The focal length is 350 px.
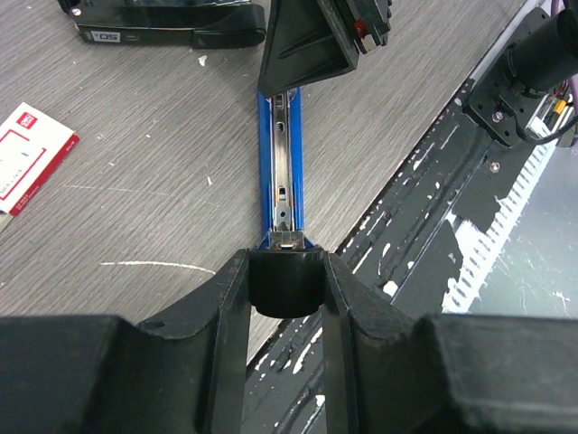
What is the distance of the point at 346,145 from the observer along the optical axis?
322 mm

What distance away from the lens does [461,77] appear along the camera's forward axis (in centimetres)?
38.1

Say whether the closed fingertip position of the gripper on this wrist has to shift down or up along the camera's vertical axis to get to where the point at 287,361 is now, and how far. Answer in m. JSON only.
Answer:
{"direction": "down", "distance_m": 0.092}

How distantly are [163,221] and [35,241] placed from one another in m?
0.084

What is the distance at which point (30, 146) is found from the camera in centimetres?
23.6

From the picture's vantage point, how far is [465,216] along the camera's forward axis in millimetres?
340

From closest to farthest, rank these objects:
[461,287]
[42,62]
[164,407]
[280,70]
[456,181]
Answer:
1. [164,407]
2. [280,70]
3. [42,62]
4. [461,287]
5. [456,181]

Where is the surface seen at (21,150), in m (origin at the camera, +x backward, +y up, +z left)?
(-0.235, 0.045, 0.179)

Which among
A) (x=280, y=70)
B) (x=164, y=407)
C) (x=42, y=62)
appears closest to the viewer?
(x=164, y=407)

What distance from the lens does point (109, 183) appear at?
0.259m

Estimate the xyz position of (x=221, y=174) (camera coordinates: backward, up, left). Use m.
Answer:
(-0.284, 0.035, 0.054)

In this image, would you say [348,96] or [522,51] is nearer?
[348,96]

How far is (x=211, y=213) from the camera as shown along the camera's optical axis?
276 mm

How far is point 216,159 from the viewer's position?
0.936ft

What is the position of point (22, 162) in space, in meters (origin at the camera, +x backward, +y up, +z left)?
(-0.233, 0.037, 0.178)

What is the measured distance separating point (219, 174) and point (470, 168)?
250 mm

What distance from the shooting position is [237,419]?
0.261 feet

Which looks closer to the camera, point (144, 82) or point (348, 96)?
point (144, 82)

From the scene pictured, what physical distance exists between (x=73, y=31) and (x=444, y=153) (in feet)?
1.126

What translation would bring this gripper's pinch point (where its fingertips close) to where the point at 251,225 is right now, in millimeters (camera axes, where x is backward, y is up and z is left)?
(-133, 11, 28)

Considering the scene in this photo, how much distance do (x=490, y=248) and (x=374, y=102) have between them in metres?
0.181

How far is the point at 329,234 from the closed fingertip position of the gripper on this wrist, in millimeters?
155

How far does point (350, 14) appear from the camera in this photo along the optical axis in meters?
0.201

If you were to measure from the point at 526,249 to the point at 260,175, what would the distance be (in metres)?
0.279

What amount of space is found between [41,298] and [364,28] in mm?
265

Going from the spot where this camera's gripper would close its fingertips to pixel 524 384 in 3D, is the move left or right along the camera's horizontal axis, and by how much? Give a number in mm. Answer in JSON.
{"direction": "right", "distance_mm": 23}
